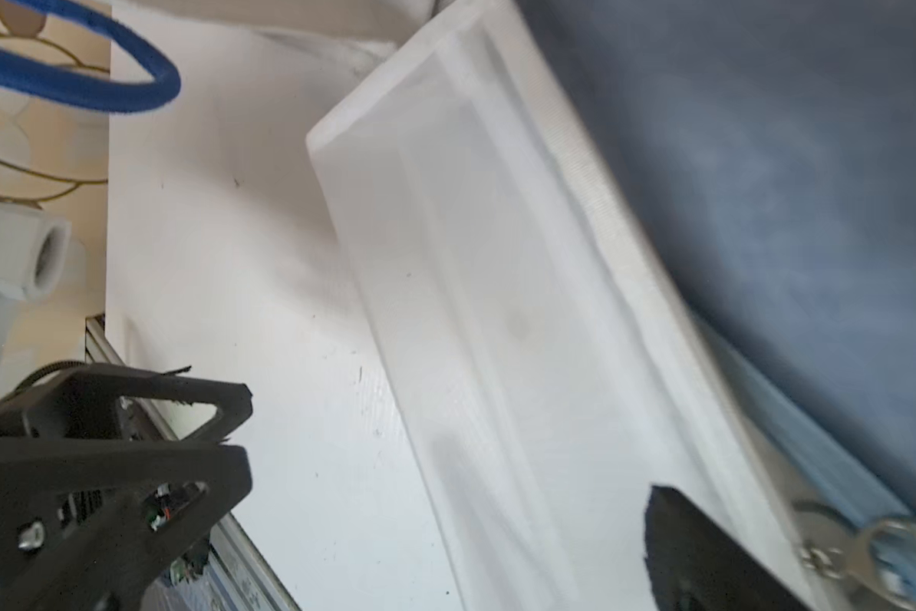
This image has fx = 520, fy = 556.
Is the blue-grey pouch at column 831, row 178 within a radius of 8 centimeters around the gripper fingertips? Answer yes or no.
no
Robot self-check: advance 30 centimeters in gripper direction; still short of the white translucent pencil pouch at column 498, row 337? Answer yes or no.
no
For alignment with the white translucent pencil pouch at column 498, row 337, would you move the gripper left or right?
right
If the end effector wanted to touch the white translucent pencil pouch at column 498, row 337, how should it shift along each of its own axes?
4.8 centimeters right / 5.2 centimeters down / 12.1 centimeters forward
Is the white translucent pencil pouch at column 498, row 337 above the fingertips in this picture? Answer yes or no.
yes
